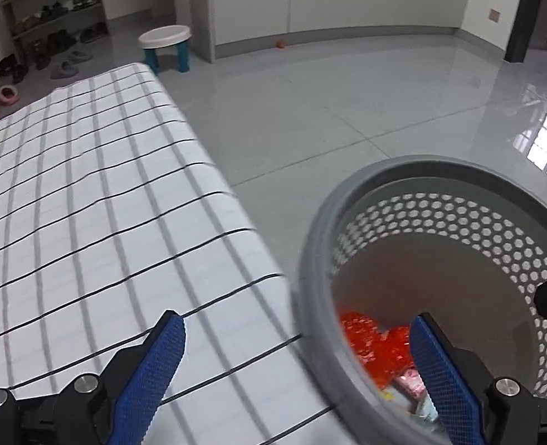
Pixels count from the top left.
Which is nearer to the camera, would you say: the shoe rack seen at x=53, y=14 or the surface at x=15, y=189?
the surface at x=15, y=189
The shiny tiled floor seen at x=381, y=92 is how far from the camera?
1.349 metres
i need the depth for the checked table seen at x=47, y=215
0.270 metres
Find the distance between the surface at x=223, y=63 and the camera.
1.551 metres
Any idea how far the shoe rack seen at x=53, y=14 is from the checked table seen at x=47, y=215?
2.648 metres
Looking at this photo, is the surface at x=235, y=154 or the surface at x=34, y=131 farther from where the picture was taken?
the surface at x=235, y=154
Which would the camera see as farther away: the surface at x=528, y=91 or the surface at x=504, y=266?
the surface at x=528, y=91
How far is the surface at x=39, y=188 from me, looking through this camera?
0.296 metres
